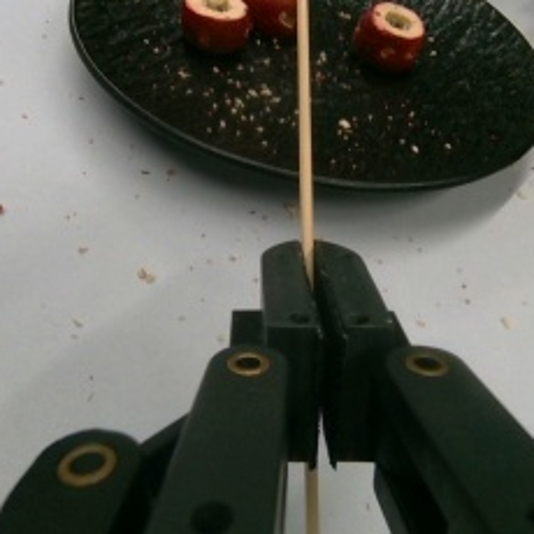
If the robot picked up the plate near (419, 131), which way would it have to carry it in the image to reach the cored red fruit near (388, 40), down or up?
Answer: Up
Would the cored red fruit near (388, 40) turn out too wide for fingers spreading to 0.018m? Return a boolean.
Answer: True
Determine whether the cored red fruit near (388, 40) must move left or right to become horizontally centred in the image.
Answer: Left
